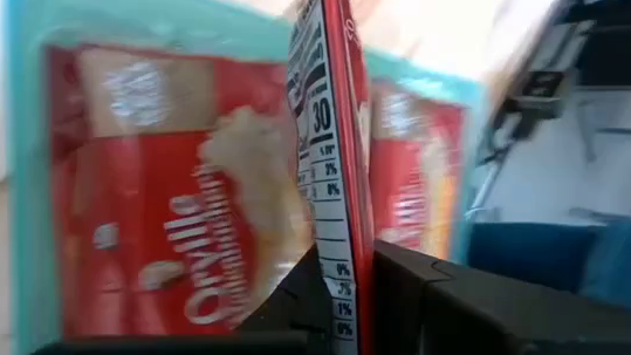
nearest to cam (the surface at (x=89, y=161)|the surface at (x=329, y=106)) - The surface at (x=329, y=106)
sensor-to-surface at (x=11, y=311) distance - 15 centimeters
the surface at (x=427, y=136) depth (from camera) - 24 centimeters
